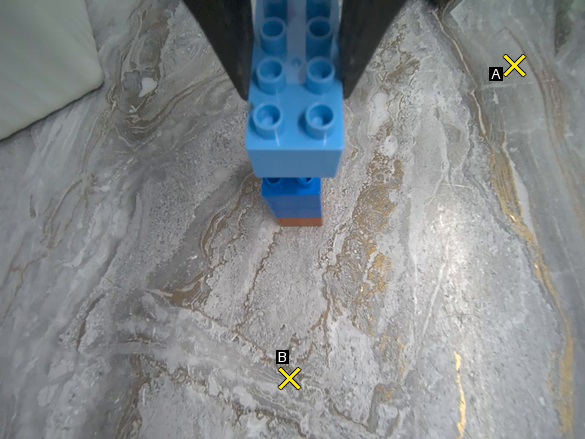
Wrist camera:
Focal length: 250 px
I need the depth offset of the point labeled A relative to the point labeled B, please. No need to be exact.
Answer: 39 mm.
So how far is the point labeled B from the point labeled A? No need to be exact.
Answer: 276 mm.
